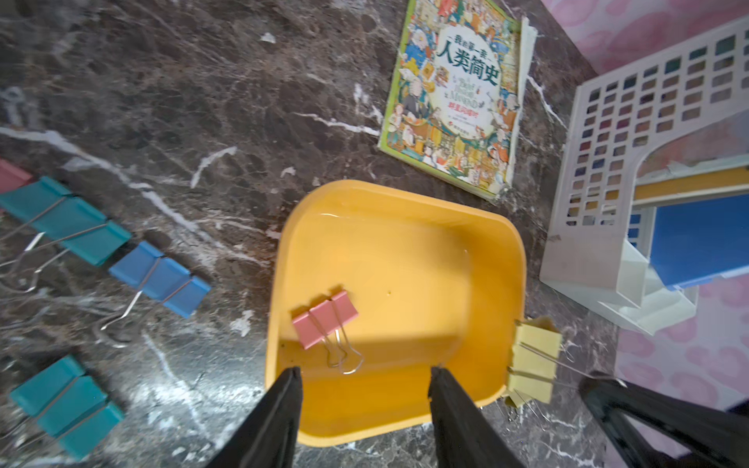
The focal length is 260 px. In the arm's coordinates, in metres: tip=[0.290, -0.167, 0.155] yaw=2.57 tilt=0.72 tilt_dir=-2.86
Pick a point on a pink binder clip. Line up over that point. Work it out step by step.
Pink binder clip: pixel (323, 320)
Spot straight below the gripper: (282, 308)
Offset right in the image ≈ 0.030 m
Offset up in the image ≈ -0.009 m
Image right, in the arm's axes = (cos(yaw), sin(yaw)) = (cos(2.57), sin(2.57)) = (-0.841, 0.541)
Image up, in the arm's axes = (-sin(yaw), cos(yaw)) = (-0.541, -0.841)
Move = offset right * image right + offset up * image up = 0.030 * (-0.841, 0.541) + (-0.009) * (-0.541, -0.841) = (-0.020, 0.024) m
Target = tip + move = (0.290, -0.167) + (-0.020, 0.024) = (0.270, -0.143) m
Distance to move = sqrt((-0.020)^2 + 0.024^2) = 0.031 m
Lined up before the move (within 0.02 m)? 0.031 >= 0.02, so no
